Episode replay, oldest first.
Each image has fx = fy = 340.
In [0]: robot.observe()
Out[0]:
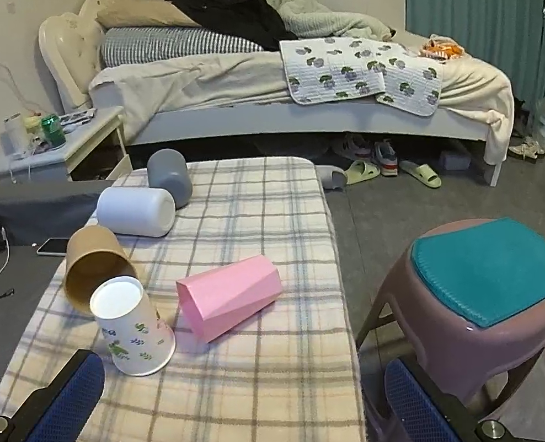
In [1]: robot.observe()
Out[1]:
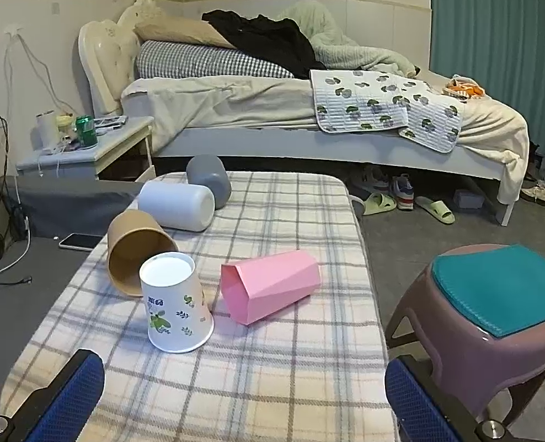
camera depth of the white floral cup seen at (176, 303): 288 mm
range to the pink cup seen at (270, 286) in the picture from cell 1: 325 mm
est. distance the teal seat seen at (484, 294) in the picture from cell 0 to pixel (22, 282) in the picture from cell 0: 964 mm
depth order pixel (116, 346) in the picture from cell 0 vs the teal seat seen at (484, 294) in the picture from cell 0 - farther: the teal seat seen at (484, 294) in the picture from cell 0
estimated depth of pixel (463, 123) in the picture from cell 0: 1324 mm
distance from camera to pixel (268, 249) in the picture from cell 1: 465 mm
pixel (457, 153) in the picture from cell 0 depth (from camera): 1651 mm
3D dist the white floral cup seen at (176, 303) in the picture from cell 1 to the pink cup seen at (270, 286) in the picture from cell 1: 92 mm
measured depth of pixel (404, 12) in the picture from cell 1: 2290 mm
